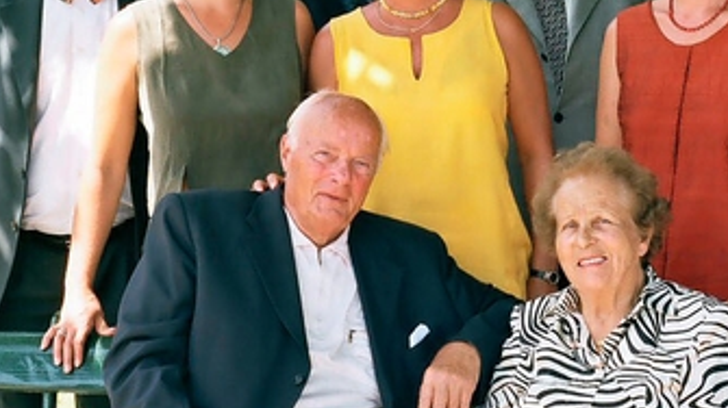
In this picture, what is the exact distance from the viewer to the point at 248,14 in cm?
491

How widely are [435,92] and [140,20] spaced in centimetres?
80

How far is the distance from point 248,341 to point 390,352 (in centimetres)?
35

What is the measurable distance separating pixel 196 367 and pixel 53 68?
1150mm

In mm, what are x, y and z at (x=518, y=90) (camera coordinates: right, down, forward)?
(403, -298, 4766)

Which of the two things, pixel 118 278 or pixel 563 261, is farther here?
pixel 118 278

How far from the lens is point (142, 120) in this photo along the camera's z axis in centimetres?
489

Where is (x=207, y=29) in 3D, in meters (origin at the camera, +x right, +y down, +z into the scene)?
(-0.41, -0.46, 4.83)

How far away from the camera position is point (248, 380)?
4.35m

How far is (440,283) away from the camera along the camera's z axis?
452 cm

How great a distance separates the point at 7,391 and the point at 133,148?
2.47ft

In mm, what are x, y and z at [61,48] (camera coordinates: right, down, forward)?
(-841, -433, 5146)

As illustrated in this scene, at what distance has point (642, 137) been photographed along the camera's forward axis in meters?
4.69

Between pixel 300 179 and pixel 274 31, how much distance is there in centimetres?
62

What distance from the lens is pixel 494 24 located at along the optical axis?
4.76 m

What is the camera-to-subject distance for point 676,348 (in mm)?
4212

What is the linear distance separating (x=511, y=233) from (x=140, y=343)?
102 centimetres

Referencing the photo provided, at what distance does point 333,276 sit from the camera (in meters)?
4.51

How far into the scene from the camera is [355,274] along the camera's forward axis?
4495 millimetres
